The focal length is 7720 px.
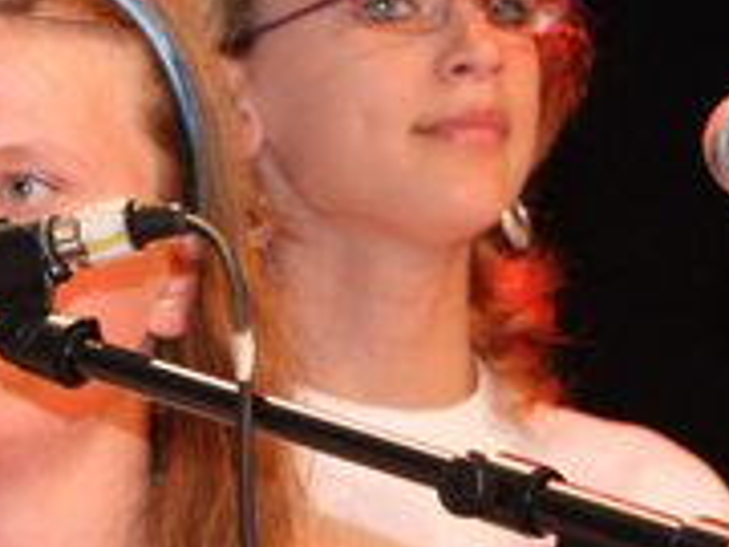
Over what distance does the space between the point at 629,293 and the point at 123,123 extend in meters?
2.70

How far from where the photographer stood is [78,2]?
5.95 m

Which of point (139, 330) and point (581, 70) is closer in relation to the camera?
point (139, 330)

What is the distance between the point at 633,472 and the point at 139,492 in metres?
1.15

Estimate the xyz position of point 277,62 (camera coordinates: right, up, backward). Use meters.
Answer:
(-0.08, 0.19, -6.92)

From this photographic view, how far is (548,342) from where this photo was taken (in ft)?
24.0

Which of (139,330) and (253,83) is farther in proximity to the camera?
(253,83)

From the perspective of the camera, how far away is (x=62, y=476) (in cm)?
574

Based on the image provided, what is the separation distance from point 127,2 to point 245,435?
5.46 feet

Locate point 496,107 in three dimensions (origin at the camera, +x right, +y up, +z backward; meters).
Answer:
(0.12, 0.15, -6.86)

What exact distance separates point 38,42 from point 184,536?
39 cm

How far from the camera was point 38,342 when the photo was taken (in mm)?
4429

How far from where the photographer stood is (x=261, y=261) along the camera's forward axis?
20.3ft

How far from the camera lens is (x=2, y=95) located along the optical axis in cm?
573

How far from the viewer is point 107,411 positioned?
19.1ft

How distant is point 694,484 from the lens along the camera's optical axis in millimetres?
6985

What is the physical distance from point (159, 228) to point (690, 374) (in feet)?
13.9

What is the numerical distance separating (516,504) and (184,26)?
1.76 m

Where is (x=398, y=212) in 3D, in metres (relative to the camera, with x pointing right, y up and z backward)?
(0.03, 0.05, -6.83)

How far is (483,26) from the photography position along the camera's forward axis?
22.5ft
